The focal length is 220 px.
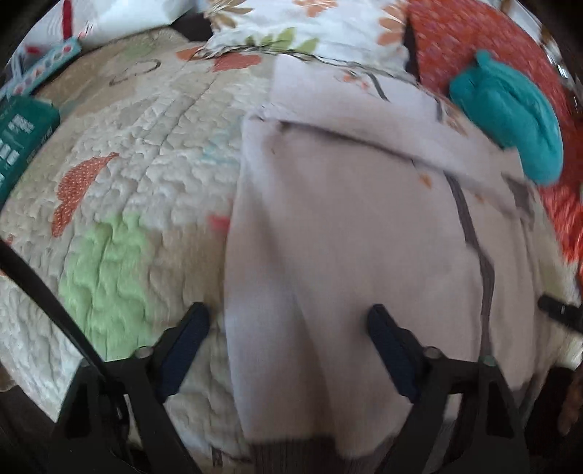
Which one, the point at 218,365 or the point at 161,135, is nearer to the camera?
the point at 218,365

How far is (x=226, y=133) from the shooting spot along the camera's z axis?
0.192 m

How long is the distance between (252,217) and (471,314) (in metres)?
0.179

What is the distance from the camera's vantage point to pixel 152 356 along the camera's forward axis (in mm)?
64

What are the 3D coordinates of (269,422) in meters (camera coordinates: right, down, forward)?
(-0.010, 0.090, 0.087)

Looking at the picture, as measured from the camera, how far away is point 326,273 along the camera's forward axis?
129 millimetres

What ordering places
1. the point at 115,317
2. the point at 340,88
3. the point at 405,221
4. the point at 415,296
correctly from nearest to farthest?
the point at 115,317 < the point at 415,296 < the point at 405,221 < the point at 340,88

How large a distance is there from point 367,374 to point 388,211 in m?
0.121

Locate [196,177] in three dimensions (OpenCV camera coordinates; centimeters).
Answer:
(-7.2, -5.2, 15.9)

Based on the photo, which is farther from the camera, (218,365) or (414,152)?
(414,152)

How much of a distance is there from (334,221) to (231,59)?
348mm

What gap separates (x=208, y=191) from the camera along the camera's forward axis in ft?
0.503

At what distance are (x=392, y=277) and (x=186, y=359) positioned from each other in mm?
128

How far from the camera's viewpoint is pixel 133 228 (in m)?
0.127

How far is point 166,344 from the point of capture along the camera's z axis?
0.234 ft

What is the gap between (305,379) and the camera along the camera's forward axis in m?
0.099

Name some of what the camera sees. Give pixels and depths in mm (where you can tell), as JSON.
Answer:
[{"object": "teal folded cloth", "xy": [510, 116]}, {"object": "quilted bedspread", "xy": [145, 145], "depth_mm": 167}, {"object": "teal box", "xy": [22, 138]}, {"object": "floral pillow", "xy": [310, 26]}, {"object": "pale lilac knitted garment", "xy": [346, 218], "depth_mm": 154}]

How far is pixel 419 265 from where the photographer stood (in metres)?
0.142
